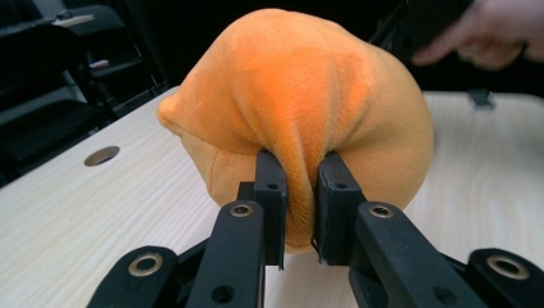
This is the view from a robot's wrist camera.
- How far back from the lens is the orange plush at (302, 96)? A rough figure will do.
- Roughly 8 centimeters
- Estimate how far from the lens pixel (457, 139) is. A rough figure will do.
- Roughly 29 centimeters
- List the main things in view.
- In view are an orange plush, a black gripper, a pale wooden table, dark chairs and part of a person's hand.
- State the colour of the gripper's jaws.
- The gripper's jaws are black.
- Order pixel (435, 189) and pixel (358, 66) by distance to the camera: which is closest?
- Pixel (358, 66)
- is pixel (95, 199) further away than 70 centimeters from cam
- No
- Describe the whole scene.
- A black gripper is pinching a soft, rounded orange plush above a light wood-grain table. Dark chairs stand in the background on the left, and part of a person's hand shows at the upper right. The background is mostly dark.
